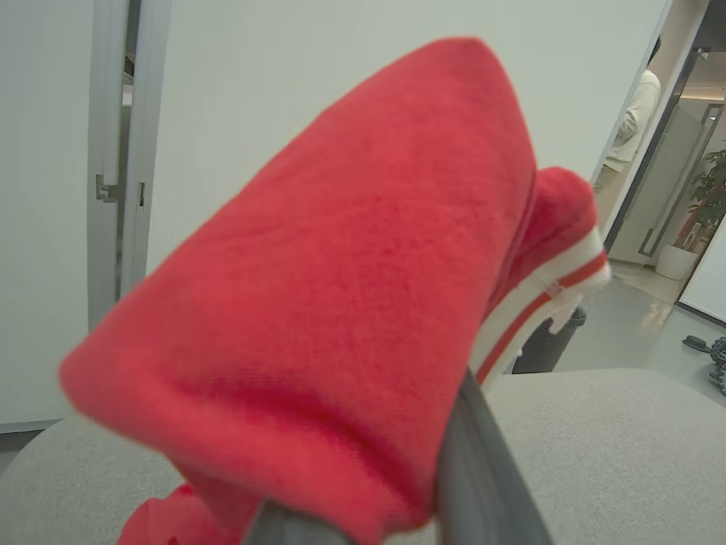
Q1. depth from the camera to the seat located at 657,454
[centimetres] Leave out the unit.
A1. 45.5

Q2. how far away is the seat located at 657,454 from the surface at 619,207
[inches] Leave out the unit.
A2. 144.7

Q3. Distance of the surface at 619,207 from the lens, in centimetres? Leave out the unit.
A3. 336.8

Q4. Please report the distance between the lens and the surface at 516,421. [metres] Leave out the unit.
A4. 0.453

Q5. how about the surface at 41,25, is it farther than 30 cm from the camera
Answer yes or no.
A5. Yes

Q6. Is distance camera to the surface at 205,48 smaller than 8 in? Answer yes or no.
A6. No

